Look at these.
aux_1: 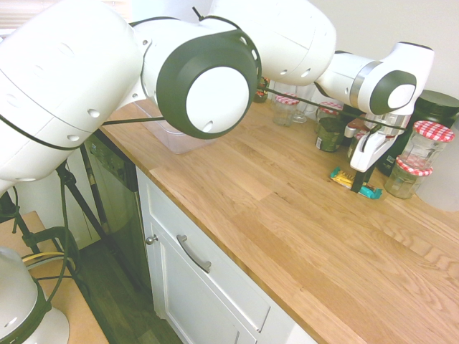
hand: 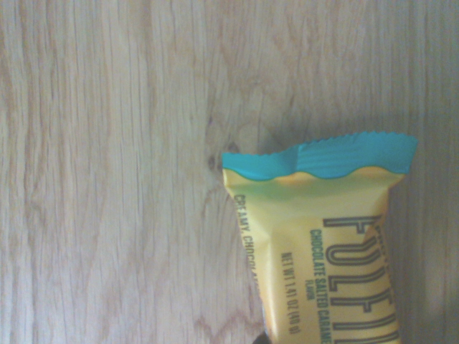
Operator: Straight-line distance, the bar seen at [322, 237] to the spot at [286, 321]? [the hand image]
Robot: About 2.5 cm.
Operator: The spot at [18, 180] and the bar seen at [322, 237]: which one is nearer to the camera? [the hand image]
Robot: The bar seen at [322, 237].
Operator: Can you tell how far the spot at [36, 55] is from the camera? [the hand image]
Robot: About 14.4 cm.
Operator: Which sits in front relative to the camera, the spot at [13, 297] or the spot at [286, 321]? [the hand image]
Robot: The spot at [286, 321].
